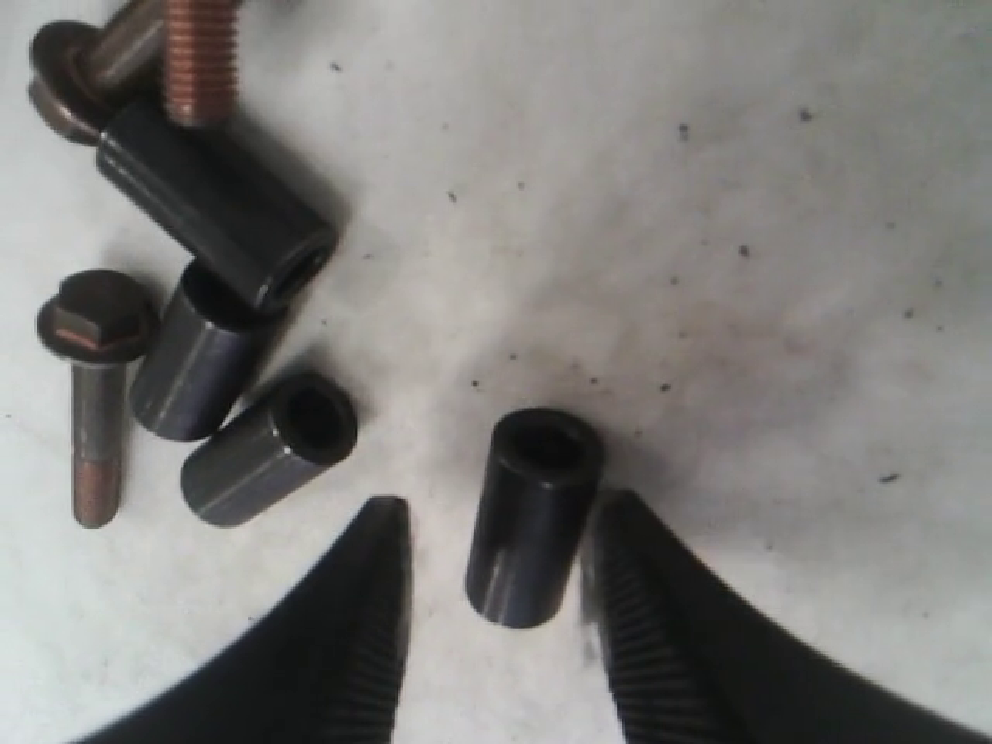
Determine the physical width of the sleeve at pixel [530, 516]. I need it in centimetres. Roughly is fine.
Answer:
Something like 2 centimetres.
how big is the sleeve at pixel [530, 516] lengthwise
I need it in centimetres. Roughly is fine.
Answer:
It measures roughly 4 centimetres.
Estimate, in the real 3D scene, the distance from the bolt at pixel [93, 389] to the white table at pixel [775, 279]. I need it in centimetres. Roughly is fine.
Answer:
My estimate is 13 centimetres.
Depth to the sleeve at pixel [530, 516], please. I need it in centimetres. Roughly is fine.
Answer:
Close to 12 centimetres.
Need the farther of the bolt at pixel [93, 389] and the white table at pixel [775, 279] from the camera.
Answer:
The bolt sits farther back.
